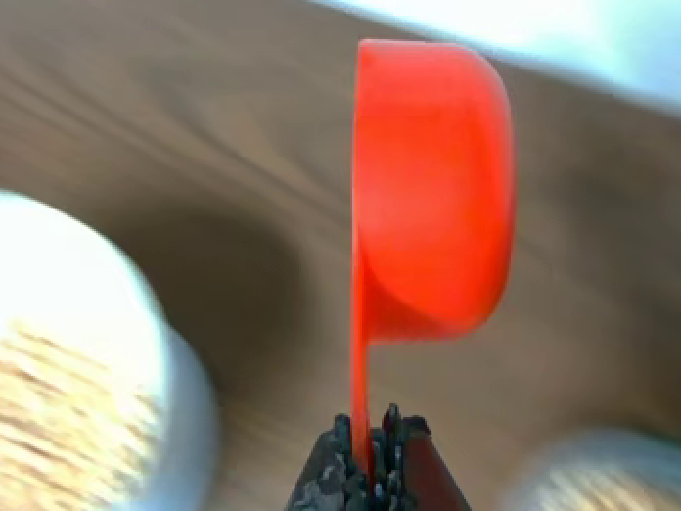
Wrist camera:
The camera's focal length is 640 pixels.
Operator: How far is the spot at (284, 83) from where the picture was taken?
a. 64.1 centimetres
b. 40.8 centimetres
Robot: b
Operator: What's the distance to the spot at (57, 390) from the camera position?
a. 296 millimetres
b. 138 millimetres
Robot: a
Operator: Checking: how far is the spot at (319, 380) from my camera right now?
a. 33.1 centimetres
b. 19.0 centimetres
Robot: a
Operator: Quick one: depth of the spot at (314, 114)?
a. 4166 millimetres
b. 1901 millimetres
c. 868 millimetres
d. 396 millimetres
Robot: d
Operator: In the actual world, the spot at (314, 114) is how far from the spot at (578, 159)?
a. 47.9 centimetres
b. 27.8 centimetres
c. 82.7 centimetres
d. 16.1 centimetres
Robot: d
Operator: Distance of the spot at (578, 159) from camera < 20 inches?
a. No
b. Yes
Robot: b
